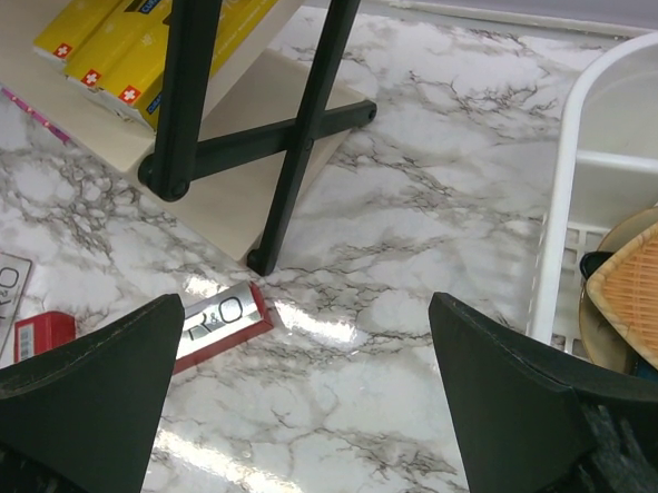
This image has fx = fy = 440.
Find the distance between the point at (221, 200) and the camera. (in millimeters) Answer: Approximately 499 millimeters.
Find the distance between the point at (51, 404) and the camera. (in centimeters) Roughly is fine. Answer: Depth: 8 centimeters.
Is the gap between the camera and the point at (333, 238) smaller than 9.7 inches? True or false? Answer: false
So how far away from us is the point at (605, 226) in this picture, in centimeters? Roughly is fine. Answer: It's about 44 centimeters away.
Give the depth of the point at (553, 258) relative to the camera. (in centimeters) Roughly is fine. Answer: The camera is 28 centimeters from the point at (553, 258).
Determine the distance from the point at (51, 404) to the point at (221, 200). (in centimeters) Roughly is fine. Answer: 44 centimeters
